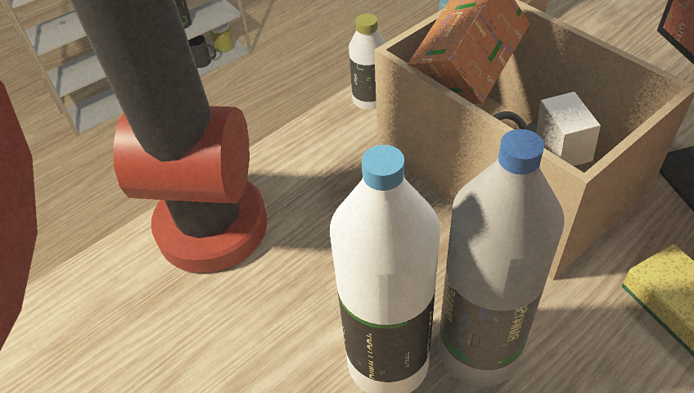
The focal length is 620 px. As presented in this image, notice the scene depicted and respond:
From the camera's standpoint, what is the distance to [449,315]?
588 mm

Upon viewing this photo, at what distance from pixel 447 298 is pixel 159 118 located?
0.323m

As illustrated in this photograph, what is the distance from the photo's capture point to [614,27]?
1.032 m

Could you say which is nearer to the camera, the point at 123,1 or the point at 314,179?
the point at 123,1

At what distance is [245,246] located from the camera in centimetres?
75.6

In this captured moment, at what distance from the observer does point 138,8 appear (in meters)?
0.513

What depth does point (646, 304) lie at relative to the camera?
0.689 metres

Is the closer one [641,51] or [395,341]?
[395,341]

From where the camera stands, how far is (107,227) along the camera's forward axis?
78.63 inches

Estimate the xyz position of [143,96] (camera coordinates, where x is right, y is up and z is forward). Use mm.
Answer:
(-189, 93, 580)

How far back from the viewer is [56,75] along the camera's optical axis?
7.312ft

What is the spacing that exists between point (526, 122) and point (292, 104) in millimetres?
1524

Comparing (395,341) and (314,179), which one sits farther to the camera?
(314,179)

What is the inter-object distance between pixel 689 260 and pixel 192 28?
6.758 feet

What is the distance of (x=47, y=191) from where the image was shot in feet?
6.944

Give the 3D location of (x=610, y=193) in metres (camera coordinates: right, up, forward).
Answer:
(0.287, 0.003, 0.681)

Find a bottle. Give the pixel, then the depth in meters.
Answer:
[497, 262], 0.480 meters

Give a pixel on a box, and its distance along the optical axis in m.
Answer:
(470, 45), 0.693 m

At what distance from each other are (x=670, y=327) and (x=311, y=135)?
0.519 meters
